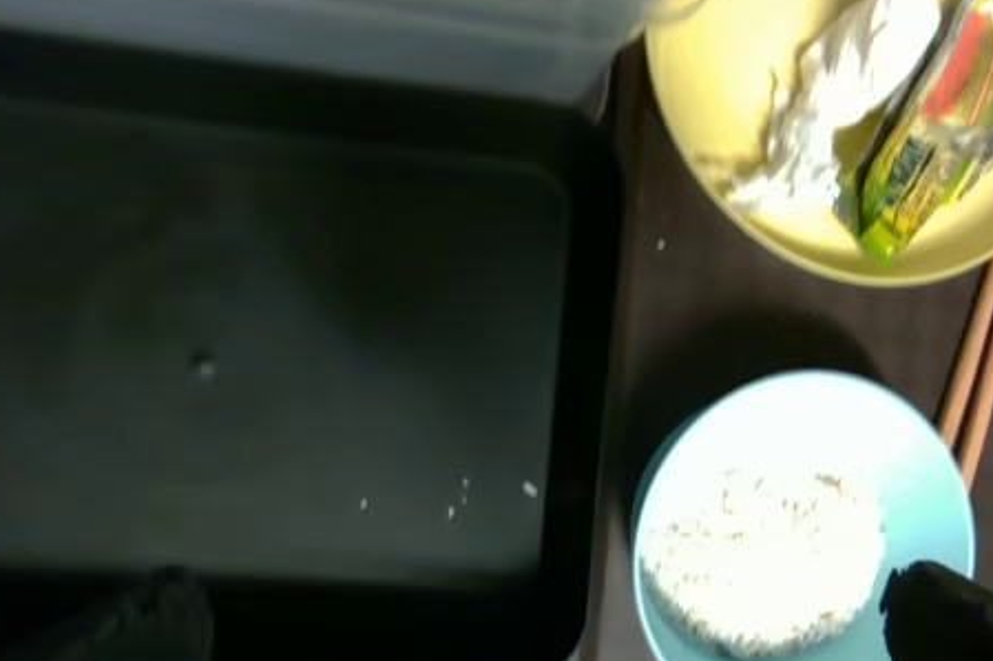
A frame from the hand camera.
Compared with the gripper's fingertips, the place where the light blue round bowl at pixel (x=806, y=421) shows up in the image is higher.
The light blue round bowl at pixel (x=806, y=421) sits 20.9 centimetres from the gripper's fingertips.
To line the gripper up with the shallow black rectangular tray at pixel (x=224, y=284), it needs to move 10.9 centimetres to the left.
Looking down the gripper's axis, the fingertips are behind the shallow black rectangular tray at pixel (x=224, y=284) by 16.0 centimetres.
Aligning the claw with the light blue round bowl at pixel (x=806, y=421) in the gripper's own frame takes 10.2 centimetres to the right and 7.5 centimetres down.
